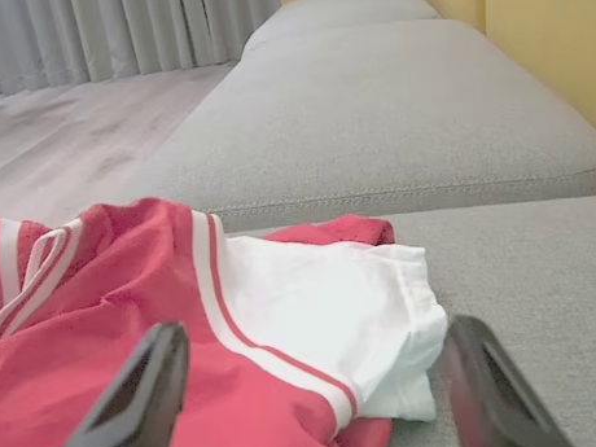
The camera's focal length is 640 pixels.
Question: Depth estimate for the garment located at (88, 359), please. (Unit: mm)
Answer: 243 millimetres.

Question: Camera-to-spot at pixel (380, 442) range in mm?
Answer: 215 millimetres.

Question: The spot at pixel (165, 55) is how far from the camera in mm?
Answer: 3726 millimetres.

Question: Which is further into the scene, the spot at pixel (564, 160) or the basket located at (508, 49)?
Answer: I don't see any basket in this image.

